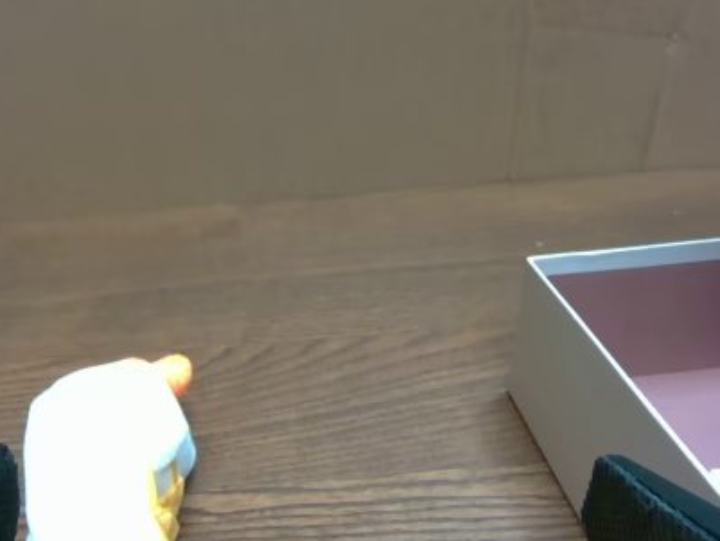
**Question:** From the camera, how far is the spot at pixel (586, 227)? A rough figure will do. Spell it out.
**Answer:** Fifty-four centimetres

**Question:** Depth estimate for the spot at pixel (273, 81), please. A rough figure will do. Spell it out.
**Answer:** Fifty-five centimetres

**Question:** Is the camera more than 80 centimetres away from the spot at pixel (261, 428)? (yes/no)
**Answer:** No

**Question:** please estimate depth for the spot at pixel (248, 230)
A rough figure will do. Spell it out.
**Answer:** Fifty-five centimetres

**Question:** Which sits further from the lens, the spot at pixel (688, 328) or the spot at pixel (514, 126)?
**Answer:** The spot at pixel (514, 126)

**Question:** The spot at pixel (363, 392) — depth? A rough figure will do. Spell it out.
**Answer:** Thirty-six centimetres

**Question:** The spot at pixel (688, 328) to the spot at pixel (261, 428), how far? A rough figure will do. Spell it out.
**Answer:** Twenty-five centimetres

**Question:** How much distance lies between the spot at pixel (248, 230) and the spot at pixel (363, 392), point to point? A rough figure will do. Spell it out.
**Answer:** Twenty-five centimetres

